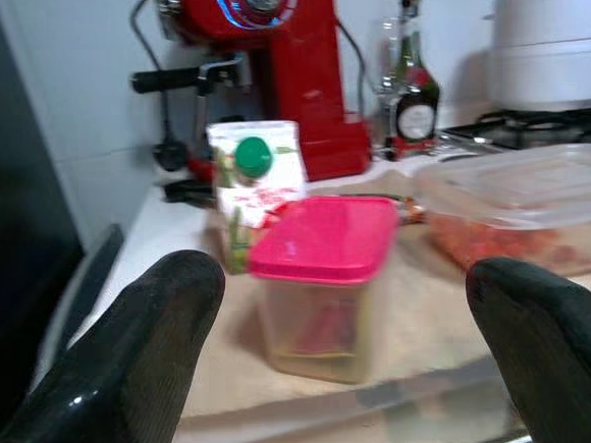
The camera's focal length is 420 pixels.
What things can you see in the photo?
I can see a lidded plastic tub, a carton, a red machine, a bottle, a clear plastic container with orange contents and part of a stove.
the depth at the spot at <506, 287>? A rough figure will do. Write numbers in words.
Eight centimetres.
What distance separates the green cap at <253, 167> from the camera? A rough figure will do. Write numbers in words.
Twenty-nine centimetres.
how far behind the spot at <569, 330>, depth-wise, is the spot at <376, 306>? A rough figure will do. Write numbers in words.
Fifteen centimetres.
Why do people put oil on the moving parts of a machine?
Oil reduces friction, so the parts move smoothly and wear out more slowly.
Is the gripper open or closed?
The gripper is open, with its two dark fingers spread wide apart.
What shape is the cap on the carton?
The cap on the carton is round.
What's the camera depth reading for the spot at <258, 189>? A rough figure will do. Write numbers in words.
Thirty centimetres.
